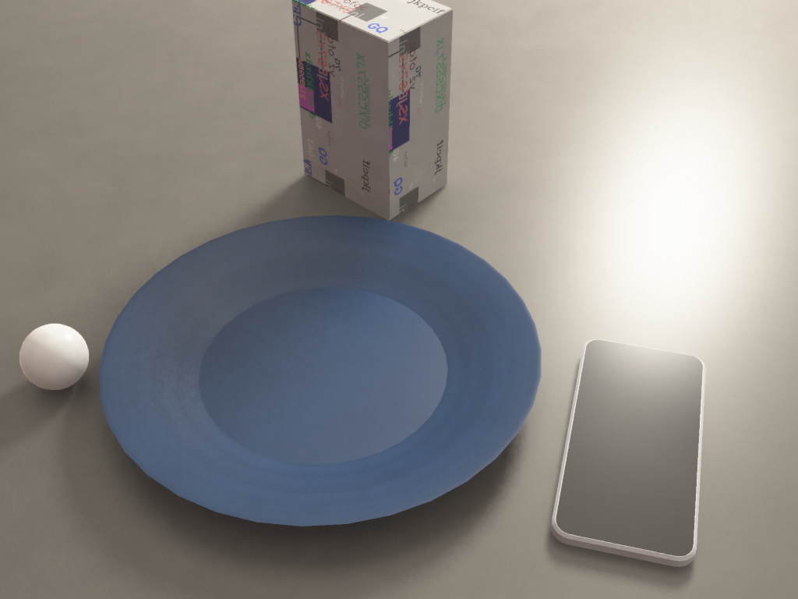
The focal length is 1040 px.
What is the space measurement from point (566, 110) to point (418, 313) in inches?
11.42

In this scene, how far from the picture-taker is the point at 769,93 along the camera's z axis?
2.952 feet

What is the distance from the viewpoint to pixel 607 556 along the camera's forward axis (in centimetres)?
54.6

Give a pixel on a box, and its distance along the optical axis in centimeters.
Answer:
(375, 97), 70.5 centimeters

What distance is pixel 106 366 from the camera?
621 millimetres

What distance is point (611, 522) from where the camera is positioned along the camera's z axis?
1.811ft

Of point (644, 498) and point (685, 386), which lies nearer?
point (644, 498)

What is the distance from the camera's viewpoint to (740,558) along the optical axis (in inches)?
21.45

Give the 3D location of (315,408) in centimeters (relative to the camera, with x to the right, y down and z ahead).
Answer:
(-5.0, 6.4, 62.0)

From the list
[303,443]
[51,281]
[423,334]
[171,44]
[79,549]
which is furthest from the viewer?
[171,44]

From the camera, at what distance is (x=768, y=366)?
0.651 m

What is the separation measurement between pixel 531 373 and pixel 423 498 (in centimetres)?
11.4

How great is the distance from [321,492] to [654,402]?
20.5 centimetres

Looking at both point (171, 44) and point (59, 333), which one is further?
point (171, 44)

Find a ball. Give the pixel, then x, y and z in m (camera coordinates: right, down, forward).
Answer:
(54,356), at (-0.202, 0.033, 0.611)

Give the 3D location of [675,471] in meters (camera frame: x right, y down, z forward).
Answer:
(0.153, 0.095, 0.578)

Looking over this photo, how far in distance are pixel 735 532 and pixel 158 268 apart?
41.0 centimetres

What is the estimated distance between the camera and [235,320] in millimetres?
677

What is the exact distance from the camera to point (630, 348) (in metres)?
0.652
